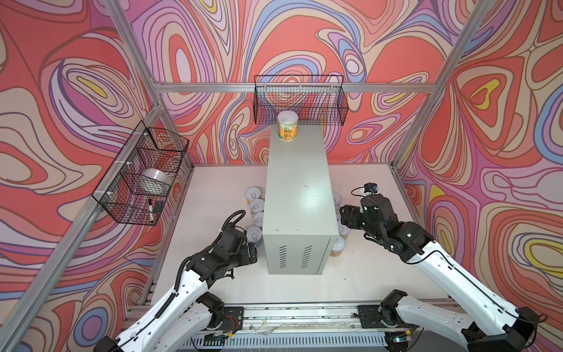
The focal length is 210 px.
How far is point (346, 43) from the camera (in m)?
0.829
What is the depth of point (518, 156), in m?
0.615
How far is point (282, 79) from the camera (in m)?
0.927
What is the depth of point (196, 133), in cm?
110.9
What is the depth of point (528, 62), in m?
0.592
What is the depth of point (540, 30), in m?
0.564
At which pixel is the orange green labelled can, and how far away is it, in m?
(337, 251), 0.852 m
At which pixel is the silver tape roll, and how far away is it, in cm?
(154, 181), 71.5 cm
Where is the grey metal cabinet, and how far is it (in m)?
(300, 228), 0.588 m
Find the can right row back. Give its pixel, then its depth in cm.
(337, 199), 101.4 cm
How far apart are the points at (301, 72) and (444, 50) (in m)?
0.559
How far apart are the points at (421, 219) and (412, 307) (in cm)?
58.2
